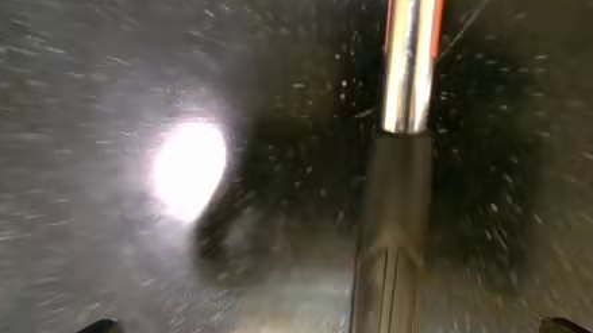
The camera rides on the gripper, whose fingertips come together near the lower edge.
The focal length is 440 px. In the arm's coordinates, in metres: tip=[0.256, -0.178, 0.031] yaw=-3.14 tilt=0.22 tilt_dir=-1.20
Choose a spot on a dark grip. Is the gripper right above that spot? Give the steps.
Dark grip: pixel (384, 268)
Where the gripper would land: (340, 277)
Offset right in the picture ≈ 0.011 m
Offset up in the picture ≈ 0.010 m
Picture right, in the arm's axes = (cos(yaw), sin(yaw)) = (cos(-3.14), sin(-3.14)) = (-1.000, -0.002)
Picture up, in the arm's axes = (-sin(yaw), cos(yaw)) = (0.002, -1.000)
Move = offset right · picture right + offset up · picture up = 0.011 · (-1.000, -0.002) + 0.010 · (0.002, -1.000) = (-0.011, -0.010) m
Goal = tip + move = (0.256, -0.178) + (-0.011, -0.010) = (0.245, -0.188) m
Distance to move = √((-0.011)² + (-0.010)²) = 0.015 m
Lined up (within 0.02 m)? 0.015 < 0.02, so yes
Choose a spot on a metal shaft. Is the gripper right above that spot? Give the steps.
Metal shaft: pixel (412, 38)
Where the gripper would land: (340, 277)
Offset right in the picture ≈ 0.014 m
Offset up in the picture ≈ 0.062 m
Picture right, in the arm's axes = (cos(yaw), sin(yaw)) = (cos(-3.14), sin(-3.14)) = (-1.000, -0.002)
Picture up, in the arm's axes = (-sin(yaw), cos(yaw)) = (0.002, -1.000)
Move = offset right · picture right + offset up · picture up = 0.014 · (-1.000, -0.002) + 0.062 · (0.002, -1.000) = (-0.014, -0.062) m
Goal = tip + move = (0.256, -0.178) + (-0.014, -0.062) = (0.242, -0.240) m
Distance to move = √((-0.014)² + (-0.062)²) = 0.064 m
Lined up (within 0.02 m)? 0.064 ≥ 0.02, so no
